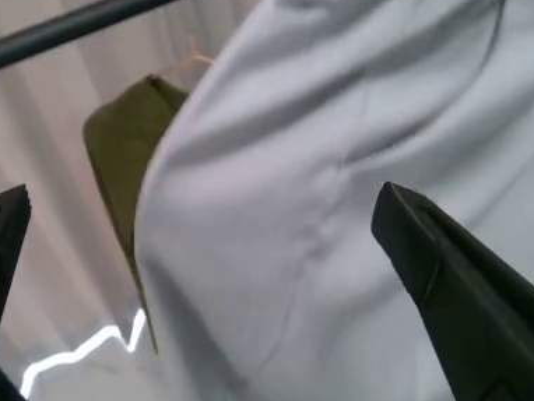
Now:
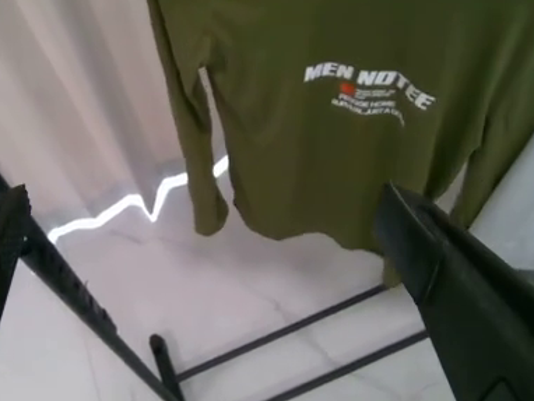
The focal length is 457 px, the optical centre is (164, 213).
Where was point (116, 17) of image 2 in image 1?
[86, 169]
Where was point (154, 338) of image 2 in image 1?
out of view
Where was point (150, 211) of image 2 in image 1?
[127, 341]
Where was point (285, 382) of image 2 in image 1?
out of view
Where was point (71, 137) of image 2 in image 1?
[49, 275]
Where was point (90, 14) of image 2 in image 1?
[62, 169]
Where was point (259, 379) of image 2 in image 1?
out of view
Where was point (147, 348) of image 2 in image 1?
out of view
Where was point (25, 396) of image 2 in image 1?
out of view
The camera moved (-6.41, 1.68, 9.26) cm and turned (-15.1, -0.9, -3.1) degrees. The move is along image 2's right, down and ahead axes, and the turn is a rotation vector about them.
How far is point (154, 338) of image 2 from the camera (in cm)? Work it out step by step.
Match in image 1: out of view, so can't triangulate
Depth ≈ 113.9 cm
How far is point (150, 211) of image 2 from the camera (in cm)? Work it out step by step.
Match in image 1: (127, 341)
Lens distortion: small
With the camera's turn undone = (127, 341) rotated by (15.1, 0.9, 3.1) degrees = (132, 215)
Parallax in x = 132 − 150 = -18 px
Pixels from centre = 132 − 164 = -32 px
Depth = (focal length × move right − pixels from centre × move ahead) / parallax = (457 × (-6.41) − (-32) × 9.26) / (-18) = (-2929.37 − (-296.32)) / (-18) = -2633.05 / (-18) = 146.3 cm
